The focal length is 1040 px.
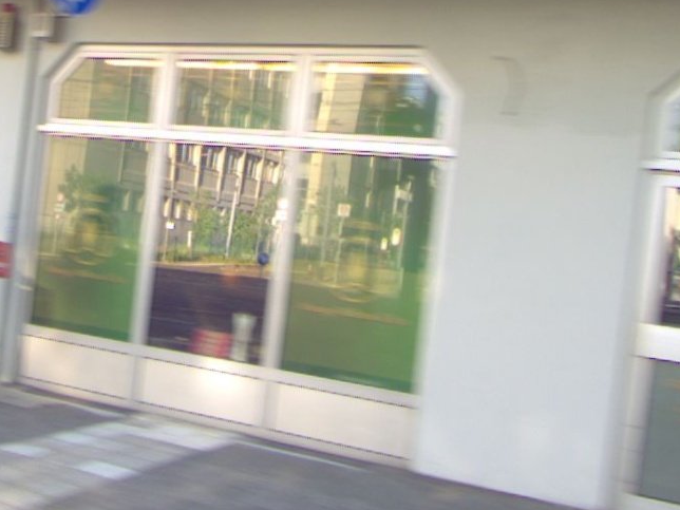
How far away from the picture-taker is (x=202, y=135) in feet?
27.3

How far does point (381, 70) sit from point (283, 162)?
1.11 m

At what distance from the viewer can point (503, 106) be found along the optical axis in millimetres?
7544

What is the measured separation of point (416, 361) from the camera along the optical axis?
7.72 m

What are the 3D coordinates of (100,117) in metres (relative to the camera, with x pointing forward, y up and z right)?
(8.71, 1.14, -2.02)

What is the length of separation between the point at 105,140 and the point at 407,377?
3.15 metres

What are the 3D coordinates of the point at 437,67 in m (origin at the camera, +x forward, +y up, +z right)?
(7.75, 1.29, 0.65)

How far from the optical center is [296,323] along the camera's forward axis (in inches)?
316

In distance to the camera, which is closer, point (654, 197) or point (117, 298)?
point (654, 197)

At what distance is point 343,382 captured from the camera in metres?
7.87

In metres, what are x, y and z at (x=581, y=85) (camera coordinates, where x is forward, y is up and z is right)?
(7.38, 1.07, 1.52)

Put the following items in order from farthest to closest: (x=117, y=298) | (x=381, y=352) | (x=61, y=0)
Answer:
(x=117, y=298), (x=381, y=352), (x=61, y=0)

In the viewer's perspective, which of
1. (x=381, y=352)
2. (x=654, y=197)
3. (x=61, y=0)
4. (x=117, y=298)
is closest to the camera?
(x=61, y=0)

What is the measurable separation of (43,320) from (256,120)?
2.51 metres

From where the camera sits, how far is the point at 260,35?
8128mm

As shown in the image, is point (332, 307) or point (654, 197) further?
point (332, 307)

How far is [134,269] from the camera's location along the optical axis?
8490mm

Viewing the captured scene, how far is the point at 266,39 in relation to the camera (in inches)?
318

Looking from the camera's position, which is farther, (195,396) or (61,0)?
(195,396)

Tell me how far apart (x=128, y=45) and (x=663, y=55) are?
13.1ft

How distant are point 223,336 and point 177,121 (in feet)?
5.63

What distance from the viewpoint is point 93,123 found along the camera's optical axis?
8.66 m

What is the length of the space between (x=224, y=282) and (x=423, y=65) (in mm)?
4221
